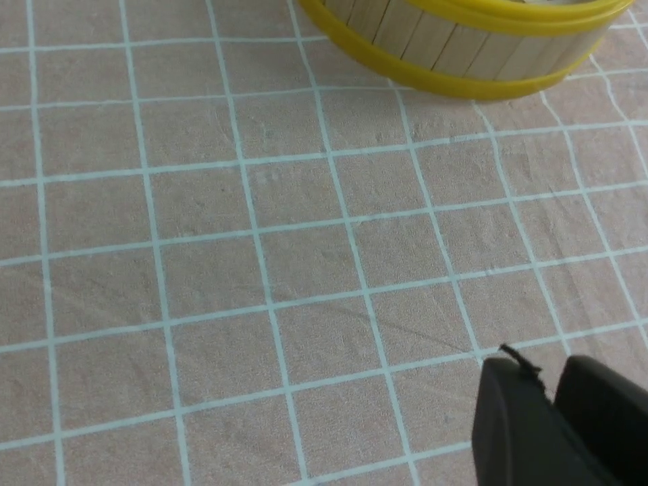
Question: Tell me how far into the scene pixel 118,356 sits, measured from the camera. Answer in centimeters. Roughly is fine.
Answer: About 27 cm.

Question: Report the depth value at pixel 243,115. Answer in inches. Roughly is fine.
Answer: About 13 in.

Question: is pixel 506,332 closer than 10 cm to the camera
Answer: No.

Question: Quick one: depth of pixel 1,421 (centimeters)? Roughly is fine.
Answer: About 24 cm.

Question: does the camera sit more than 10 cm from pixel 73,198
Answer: Yes.

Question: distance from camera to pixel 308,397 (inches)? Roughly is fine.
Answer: About 11 in.

